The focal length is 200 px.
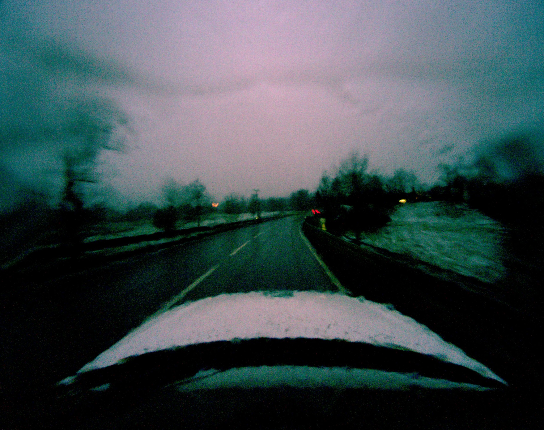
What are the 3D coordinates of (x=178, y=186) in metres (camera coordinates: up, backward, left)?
(2.70, -20.62, 9.81)

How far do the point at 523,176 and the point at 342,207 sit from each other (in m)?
14.6

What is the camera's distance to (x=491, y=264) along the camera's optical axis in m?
5.10

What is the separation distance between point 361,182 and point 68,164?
1193 inches

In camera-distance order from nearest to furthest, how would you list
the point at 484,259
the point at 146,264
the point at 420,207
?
the point at 484,259
the point at 146,264
the point at 420,207

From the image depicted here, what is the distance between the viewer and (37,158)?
770 inches

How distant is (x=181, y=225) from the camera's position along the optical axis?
71.2 ft

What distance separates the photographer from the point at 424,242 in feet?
77.3

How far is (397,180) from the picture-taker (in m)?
16.7

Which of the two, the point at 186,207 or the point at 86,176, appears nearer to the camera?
the point at 186,207

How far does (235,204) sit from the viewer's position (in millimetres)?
36553

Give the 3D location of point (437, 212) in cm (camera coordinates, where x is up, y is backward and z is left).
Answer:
(30, -4476, -3547)

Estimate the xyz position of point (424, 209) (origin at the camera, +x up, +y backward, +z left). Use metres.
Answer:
(1.00, -47.73, -34.94)

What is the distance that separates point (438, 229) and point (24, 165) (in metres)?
49.1

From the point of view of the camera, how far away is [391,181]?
55.5ft

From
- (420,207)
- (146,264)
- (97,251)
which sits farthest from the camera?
(420,207)

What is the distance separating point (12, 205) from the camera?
854 cm

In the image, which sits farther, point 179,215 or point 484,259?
point 179,215

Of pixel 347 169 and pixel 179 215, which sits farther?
pixel 179 215

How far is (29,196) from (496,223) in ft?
95.3

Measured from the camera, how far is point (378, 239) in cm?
2626

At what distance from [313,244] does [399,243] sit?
18.1 meters

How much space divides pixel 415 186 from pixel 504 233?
62263 millimetres
